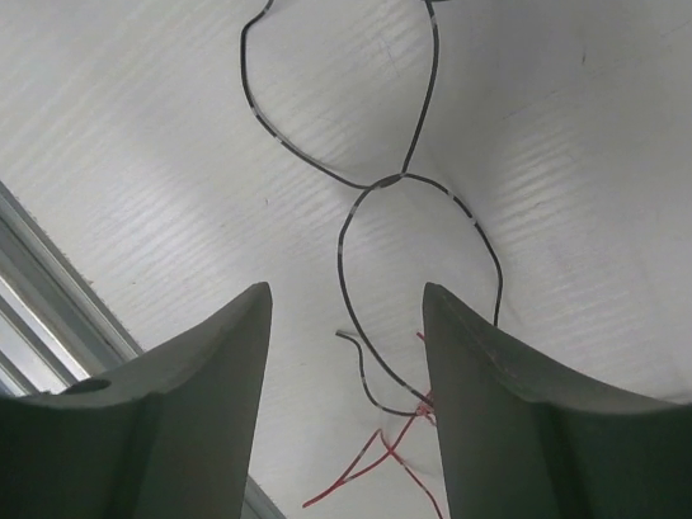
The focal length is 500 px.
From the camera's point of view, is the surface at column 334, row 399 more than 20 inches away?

no

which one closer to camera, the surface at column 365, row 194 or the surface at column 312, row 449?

the surface at column 365, row 194

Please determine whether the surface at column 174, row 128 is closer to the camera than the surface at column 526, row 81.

no

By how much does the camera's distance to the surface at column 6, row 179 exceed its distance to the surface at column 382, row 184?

roughly 1.3 inches

